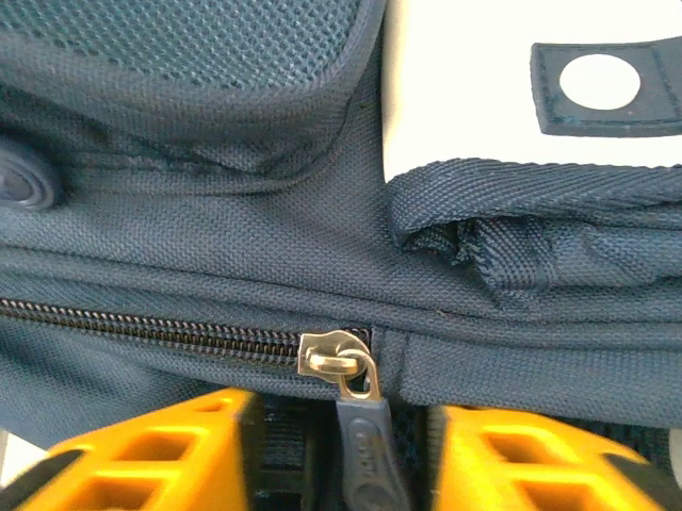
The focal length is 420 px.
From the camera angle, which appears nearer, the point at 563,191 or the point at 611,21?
the point at 563,191

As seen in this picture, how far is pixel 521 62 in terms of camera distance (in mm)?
83

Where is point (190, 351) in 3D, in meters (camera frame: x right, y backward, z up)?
(-0.027, -0.078, -0.018)

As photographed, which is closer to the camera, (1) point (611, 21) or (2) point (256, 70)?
(2) point (256, 70)

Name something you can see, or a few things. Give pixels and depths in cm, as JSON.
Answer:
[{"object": "slider", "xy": [336, 357], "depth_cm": 7.2}]

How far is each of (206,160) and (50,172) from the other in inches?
0.99

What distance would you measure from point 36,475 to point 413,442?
59 millimetres

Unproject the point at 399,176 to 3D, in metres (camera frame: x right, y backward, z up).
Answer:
(0.011, -0.077, 0.014)

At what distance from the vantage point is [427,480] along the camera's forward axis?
66 mm

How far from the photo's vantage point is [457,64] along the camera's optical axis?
0.083m

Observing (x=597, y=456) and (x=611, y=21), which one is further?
(x=611, y=21)

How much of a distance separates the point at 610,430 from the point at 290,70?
0.282ft

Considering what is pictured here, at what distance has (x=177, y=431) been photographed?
0.229 ft

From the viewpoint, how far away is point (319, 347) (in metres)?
0.073

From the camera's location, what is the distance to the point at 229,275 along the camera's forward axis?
0.070 m

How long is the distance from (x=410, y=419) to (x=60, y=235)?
0.073 metres

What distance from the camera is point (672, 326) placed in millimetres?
67

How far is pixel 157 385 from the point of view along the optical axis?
0.086m
